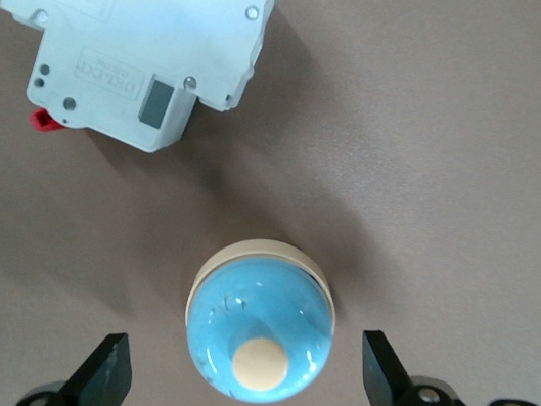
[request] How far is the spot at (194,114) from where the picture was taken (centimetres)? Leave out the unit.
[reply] 15.9
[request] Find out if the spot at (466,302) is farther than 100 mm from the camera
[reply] Yes.
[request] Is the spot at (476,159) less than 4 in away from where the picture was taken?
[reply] No.
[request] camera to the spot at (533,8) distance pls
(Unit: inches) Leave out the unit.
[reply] 5.9
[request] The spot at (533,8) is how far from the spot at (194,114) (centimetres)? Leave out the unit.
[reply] 13.8
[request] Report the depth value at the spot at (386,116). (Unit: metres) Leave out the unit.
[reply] 0.159
